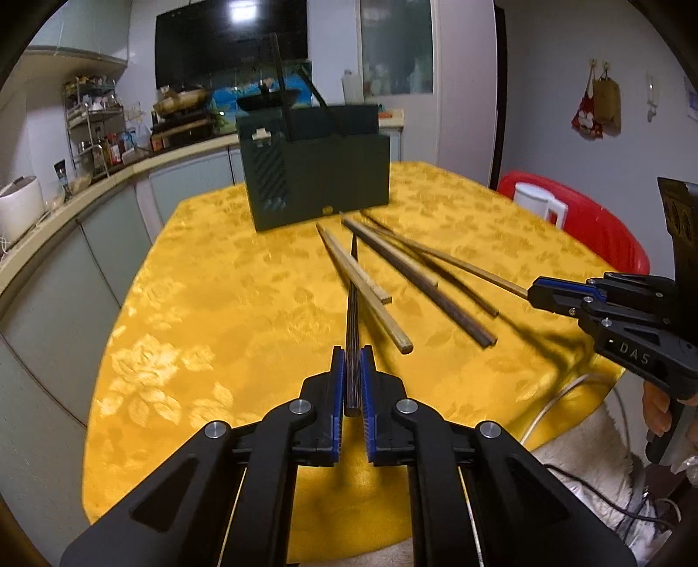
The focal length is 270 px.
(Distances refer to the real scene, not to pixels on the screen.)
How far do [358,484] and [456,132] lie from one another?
1088 mm

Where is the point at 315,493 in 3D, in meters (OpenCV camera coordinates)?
(-0.017, 0.106, 0.110)

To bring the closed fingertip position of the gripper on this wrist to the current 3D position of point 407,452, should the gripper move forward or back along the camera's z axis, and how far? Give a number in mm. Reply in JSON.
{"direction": "back", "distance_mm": 71}

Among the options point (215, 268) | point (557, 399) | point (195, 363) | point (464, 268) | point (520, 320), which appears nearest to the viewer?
point (557, 399)

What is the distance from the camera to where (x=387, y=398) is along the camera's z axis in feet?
0.264

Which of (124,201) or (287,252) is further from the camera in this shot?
(124,201)

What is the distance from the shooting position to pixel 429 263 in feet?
0.899

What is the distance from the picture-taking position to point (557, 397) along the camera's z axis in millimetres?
138

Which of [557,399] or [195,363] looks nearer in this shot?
[557,399]

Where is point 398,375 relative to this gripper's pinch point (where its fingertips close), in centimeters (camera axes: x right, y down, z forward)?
(3.3, 2.2, 3.9)

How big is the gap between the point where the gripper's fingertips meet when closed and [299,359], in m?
0.065

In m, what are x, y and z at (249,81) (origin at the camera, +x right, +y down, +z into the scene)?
(-0.559, -1.173, 1.104)

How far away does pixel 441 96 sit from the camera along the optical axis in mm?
739

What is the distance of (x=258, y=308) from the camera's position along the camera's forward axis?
0.748 feet

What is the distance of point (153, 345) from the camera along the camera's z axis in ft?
0.622

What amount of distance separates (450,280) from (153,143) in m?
1.612

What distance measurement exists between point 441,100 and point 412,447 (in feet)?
3.442

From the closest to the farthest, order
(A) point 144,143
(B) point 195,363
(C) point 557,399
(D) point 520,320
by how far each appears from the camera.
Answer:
(C) point 557,399, (B) point 195,363, (D) point 520,320, (A) point 144,143

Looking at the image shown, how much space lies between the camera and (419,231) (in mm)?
333

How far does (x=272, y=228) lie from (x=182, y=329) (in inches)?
7.70

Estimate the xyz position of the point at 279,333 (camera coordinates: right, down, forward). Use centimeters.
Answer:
(-5.4, 3.4, 20.4)

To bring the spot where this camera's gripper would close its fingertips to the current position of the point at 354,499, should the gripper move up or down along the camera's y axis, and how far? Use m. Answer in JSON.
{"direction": "down", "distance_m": 0.073}

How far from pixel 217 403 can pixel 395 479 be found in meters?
0.120

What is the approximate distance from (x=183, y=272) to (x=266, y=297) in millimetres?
134

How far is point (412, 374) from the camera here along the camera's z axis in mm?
170

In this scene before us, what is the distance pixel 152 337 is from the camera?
0.643 ft

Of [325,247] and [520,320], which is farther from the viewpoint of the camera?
[325,247]
